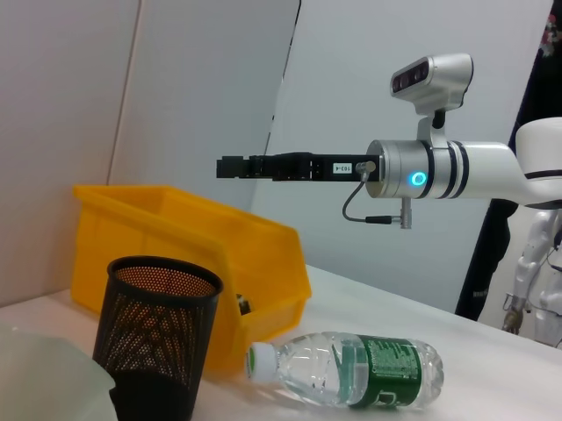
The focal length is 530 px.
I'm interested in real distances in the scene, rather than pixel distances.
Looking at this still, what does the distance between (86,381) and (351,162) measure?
0.307 m

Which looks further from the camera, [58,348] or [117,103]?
[117,103]

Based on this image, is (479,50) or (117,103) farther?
(479,50)

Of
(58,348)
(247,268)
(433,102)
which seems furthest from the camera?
(247,268)

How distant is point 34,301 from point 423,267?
629 millimetres

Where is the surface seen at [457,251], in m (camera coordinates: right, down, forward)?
(0.310, 0.066, 0.912)

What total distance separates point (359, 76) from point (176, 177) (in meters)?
0.376

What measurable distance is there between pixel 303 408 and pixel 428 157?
0.262 m

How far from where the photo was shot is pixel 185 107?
681 millimetres

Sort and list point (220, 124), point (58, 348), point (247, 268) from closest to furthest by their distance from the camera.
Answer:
1. point (58, 348)
2. point (247, 268)
3. point (220, 124)

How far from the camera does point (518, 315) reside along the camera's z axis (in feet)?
7.747

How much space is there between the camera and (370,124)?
0.904 m

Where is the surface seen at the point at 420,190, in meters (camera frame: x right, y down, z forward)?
(0.143, -0.022, 0.530)

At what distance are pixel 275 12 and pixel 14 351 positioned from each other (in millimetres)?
644

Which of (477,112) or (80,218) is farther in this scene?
(477,112)

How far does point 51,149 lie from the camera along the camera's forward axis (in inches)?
19.81

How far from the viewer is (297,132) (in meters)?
0.932

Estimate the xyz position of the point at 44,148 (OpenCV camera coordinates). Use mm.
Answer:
(-212, -59, 495)

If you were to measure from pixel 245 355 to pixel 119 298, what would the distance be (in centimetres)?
14.7

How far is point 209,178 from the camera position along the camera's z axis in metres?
0.794

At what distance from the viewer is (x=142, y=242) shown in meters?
0.488

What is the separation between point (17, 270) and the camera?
51.0 centimetres

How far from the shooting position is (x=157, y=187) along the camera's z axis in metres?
0.619
